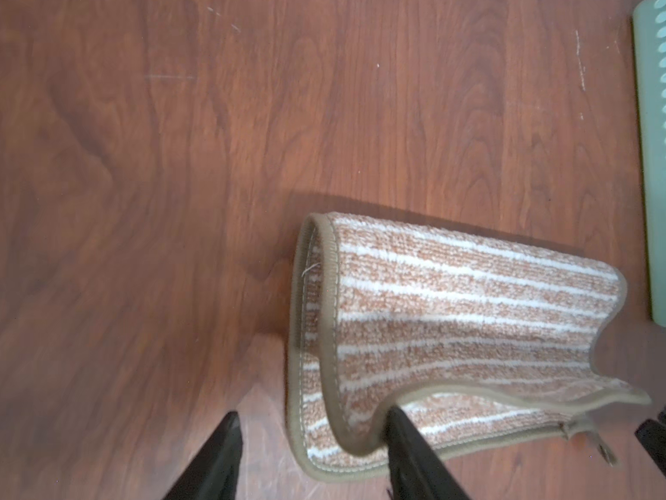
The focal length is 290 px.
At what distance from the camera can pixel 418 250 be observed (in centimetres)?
15.1

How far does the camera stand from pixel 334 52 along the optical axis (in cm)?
16.4

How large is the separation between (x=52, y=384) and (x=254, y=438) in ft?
0.263

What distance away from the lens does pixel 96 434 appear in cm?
10.5

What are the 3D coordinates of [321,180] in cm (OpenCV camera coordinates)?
(-0.7, -3.4, 15.4)

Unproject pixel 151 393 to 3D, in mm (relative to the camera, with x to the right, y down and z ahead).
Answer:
(-74, 55, 113)

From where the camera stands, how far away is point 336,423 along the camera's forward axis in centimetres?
9.7

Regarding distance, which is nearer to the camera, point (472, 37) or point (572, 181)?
point (472, 37)

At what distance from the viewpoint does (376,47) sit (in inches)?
6.98

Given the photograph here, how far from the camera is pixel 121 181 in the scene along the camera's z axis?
0.115m

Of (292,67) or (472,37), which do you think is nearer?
(292,67)

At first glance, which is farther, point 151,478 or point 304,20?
point 304,20

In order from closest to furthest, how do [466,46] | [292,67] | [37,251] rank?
1. [37,251]
2. [292,67]
3. [466,46]

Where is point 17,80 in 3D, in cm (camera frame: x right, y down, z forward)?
(-11.9, -6.0, 10.3)

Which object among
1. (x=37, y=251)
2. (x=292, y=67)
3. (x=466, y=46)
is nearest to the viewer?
(x=37, y=251)

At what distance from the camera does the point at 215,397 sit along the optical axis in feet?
0.404

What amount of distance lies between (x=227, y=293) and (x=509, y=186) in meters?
0.207

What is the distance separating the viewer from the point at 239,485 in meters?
0.067

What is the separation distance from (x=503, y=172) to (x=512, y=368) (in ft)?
0.412

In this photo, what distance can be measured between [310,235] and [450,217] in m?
0.102

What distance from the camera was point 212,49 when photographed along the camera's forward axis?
0.135 metres

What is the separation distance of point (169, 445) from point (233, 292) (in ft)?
0.204

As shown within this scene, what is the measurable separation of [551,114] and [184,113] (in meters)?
0.277
